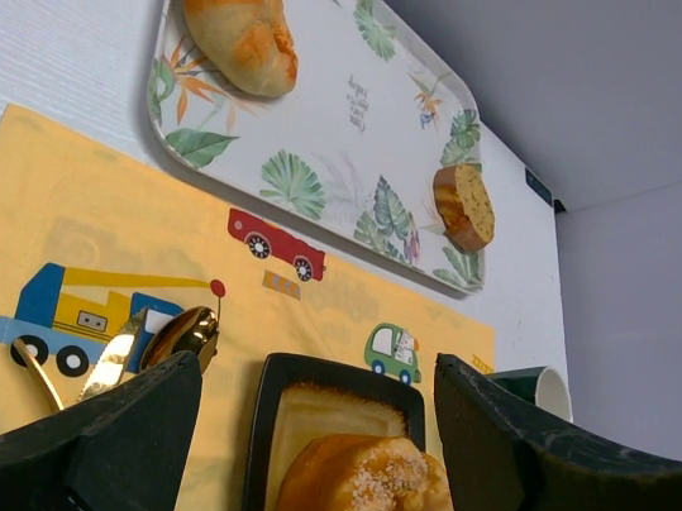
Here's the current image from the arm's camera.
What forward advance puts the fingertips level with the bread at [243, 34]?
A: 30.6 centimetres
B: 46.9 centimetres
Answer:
A
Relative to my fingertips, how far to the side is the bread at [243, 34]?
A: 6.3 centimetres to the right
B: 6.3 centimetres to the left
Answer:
B
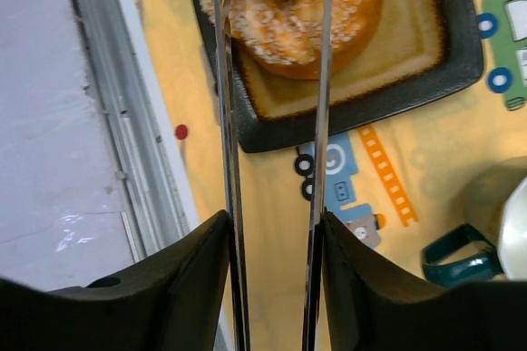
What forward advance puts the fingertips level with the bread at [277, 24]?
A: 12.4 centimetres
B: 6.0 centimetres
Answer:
A
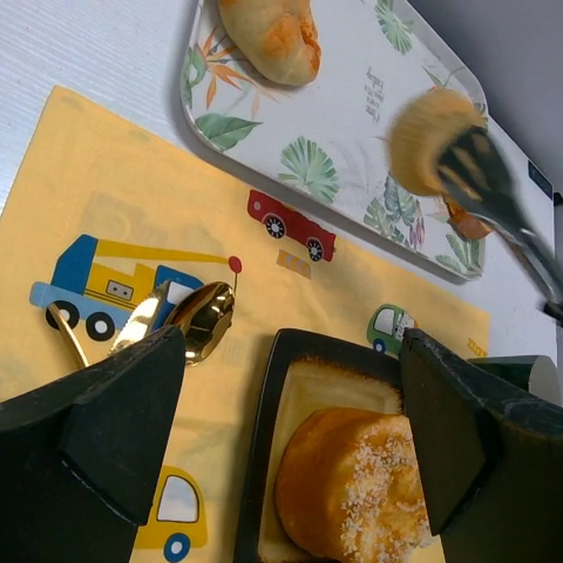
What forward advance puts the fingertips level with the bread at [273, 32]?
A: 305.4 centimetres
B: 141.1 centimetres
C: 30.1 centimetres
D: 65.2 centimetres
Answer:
C
